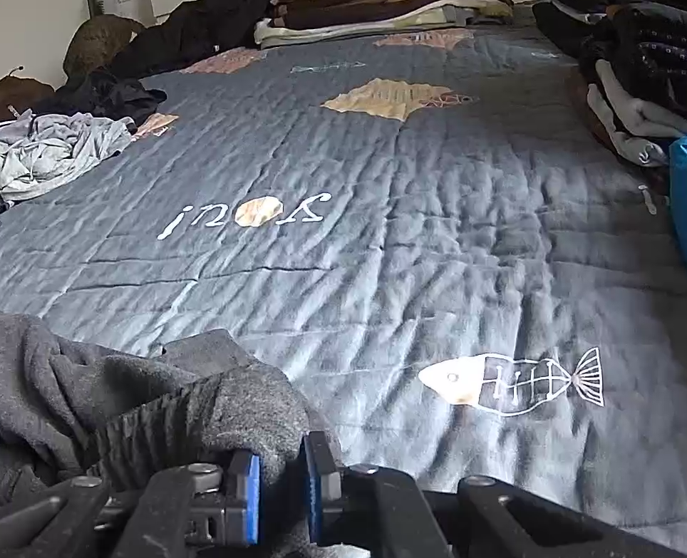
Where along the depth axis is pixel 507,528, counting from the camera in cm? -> 6.9
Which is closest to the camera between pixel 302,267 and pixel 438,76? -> pixel 302,267
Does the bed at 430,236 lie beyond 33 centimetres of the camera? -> yes
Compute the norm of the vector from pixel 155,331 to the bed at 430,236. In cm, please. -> 27.2
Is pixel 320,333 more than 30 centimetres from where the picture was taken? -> yes
